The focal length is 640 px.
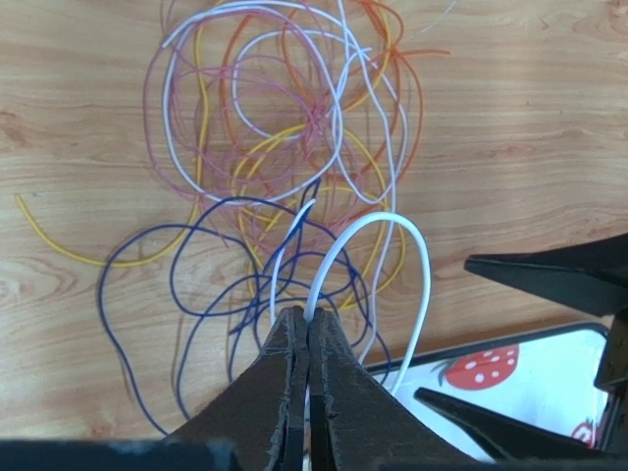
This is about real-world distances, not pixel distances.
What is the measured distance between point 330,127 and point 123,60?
0.13m

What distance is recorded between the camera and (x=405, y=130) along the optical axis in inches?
16.90

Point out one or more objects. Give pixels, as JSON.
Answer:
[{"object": "cables", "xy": [312, 113]}, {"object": "white cable", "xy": [380, 216]}]

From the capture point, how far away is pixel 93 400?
1.185 feet

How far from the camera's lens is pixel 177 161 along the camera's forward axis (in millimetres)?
368

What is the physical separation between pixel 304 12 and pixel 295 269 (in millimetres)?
160

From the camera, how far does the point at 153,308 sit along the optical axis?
0.37 m

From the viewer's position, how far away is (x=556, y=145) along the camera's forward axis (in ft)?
1.61

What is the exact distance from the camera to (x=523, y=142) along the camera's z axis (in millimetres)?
476

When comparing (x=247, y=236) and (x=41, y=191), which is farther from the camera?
(x=247, y=236)

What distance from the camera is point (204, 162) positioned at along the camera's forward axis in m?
0.38

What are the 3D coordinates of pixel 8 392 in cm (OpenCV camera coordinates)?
(-16.6, 8.5, 34.2)

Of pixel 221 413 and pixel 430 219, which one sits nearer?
pixel 221 413

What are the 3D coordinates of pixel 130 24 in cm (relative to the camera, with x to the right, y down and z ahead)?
(-10.1, -11.6, 35.1)

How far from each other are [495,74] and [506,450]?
284 millimetres

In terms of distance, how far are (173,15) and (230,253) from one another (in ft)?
0.46

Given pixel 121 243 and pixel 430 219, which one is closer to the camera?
pixel 121 243

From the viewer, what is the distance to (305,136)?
40.1cm
